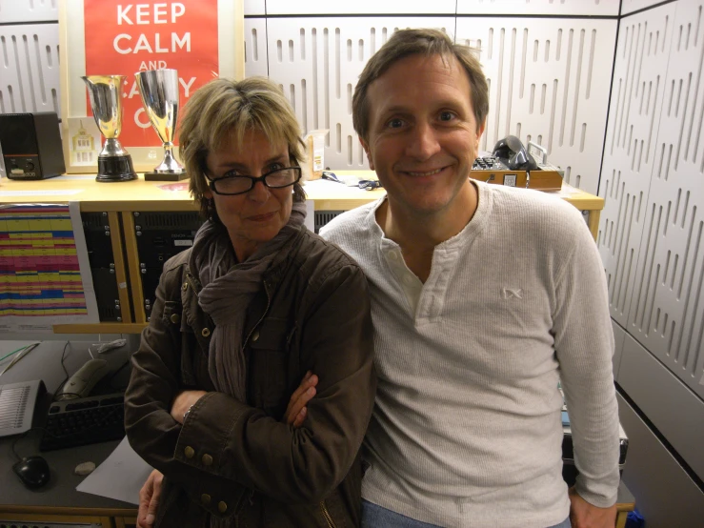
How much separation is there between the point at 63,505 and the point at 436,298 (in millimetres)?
978

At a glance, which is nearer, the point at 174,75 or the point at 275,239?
the point at 275,239

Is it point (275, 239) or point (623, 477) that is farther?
point (623, 477)

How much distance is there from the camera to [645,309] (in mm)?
1672

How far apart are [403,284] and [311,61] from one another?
1.02 metres

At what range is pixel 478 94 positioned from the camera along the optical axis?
1.06 m

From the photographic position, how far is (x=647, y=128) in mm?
1612

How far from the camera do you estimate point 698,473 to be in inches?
56.5

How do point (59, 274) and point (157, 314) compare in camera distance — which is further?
point (59, 274)

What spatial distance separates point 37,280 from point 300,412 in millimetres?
865

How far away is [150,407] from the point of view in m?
1.03

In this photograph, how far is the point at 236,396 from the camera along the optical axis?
100cm

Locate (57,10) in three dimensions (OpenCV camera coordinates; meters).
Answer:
(-0.97, -0.84, 1.74)

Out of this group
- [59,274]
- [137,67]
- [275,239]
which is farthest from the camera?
[137,67]

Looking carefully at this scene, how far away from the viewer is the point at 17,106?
1842 mm

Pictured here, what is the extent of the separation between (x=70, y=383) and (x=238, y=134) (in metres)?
1.14

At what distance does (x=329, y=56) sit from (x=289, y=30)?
15 cm

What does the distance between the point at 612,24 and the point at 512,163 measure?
716mm

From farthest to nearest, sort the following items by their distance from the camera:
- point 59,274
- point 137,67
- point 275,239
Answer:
point 137,67 → point 59,274 → point 275,239

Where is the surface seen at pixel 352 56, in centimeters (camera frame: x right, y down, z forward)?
(0, -69, 175)

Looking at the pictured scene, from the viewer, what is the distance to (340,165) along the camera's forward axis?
1853 mm

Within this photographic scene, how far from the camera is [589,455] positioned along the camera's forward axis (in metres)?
1.12

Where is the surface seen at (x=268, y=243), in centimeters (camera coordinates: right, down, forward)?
(-16, -4, 100)
